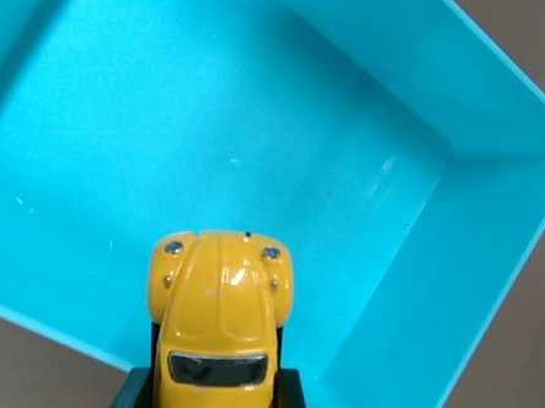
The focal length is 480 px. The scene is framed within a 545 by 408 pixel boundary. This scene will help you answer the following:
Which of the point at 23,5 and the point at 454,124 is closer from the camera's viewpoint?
the point at 23,5

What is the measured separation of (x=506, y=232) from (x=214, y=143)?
0.643 ft

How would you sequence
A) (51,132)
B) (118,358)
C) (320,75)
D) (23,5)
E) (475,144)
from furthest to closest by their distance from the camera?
1. (475,144)
2. (320,75)
3. (51,132)
4. (23,5)
5. (118,358)

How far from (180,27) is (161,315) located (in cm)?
21.4

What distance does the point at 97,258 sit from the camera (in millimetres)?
296

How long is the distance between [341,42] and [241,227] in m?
0.145

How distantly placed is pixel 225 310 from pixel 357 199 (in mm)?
240

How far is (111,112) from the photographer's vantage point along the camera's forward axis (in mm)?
290

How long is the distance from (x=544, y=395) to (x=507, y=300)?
11.7 cm

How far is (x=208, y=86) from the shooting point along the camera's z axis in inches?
12.22

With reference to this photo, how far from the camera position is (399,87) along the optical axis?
349mm

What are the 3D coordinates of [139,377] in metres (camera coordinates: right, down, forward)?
(-0.042, 0.055, 0.145)

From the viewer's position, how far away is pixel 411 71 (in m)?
0.324

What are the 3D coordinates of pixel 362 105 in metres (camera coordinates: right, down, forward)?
(0.065, -0.072, 0.353)

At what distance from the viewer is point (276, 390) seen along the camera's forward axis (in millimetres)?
141

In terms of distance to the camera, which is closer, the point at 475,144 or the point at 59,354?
the point at 59,354

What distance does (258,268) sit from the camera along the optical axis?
0.475 feet

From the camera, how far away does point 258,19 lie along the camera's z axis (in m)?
0.317

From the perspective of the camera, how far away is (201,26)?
30.4 centimetres

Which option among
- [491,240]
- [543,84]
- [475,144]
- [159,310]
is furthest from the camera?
[543,84]

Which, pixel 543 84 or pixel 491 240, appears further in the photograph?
pixel 543 84

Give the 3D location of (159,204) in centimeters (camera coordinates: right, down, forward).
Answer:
(-7.4, 0.0, 30.7)

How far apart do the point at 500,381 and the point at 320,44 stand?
13.43 inches
